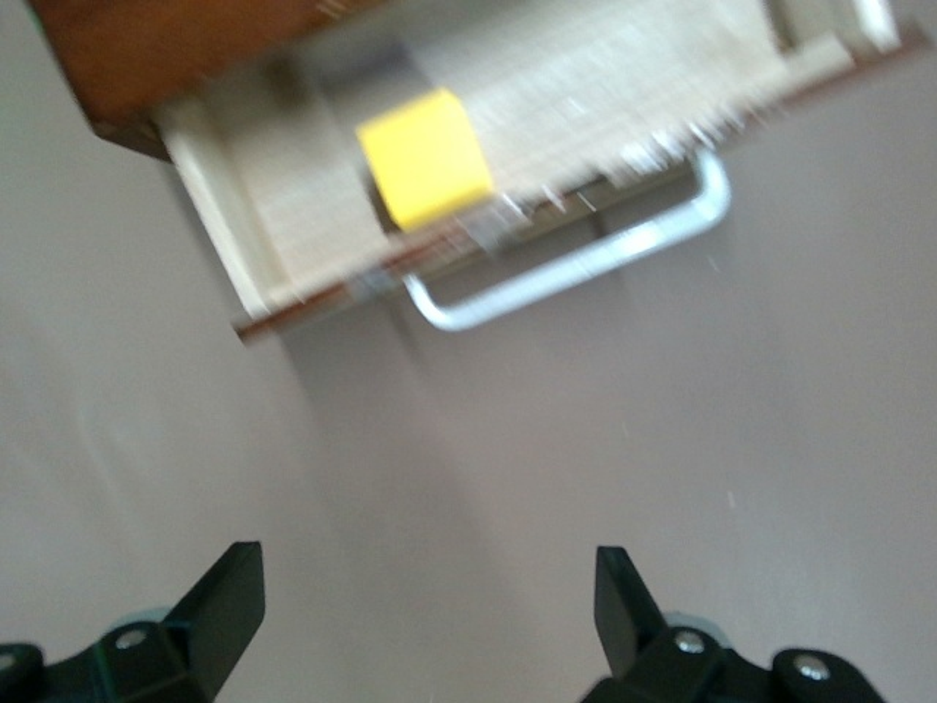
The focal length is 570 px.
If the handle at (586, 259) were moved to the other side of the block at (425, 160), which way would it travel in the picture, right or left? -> left
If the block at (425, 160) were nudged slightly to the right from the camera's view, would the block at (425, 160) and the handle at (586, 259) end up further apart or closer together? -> closer together
